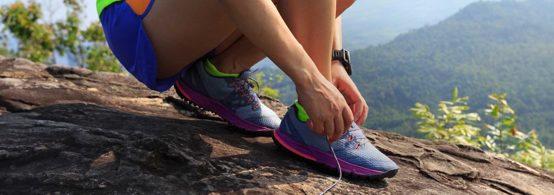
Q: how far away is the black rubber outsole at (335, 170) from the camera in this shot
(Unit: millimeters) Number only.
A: 914
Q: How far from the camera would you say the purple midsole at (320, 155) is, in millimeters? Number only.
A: 919
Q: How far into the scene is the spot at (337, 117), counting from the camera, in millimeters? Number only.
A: 777
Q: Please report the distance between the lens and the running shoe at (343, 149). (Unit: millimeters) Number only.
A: 911
